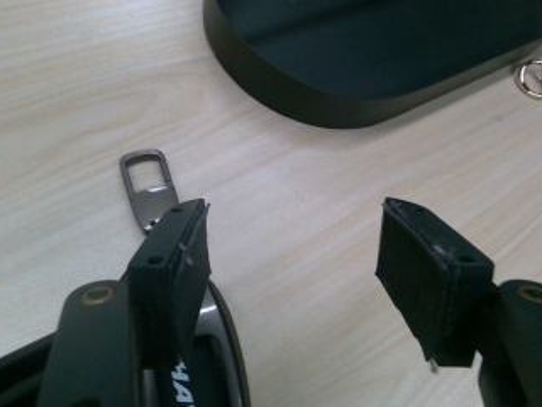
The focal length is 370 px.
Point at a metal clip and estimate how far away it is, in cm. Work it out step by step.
Pixel: (153, 199)
Edge pixels: (129, 195), (171, 182)
Apparent size = √((171 - 129)² + (195 - 182)²) = 44 px
Physical size ≈ 2.0 cm
Distance from the camera = focal length × physical size / apparent size = 370 × 2.0 / 44 = 16.8 cm
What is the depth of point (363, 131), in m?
0.216
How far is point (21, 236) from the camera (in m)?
0.156
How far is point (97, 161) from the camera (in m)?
0.174
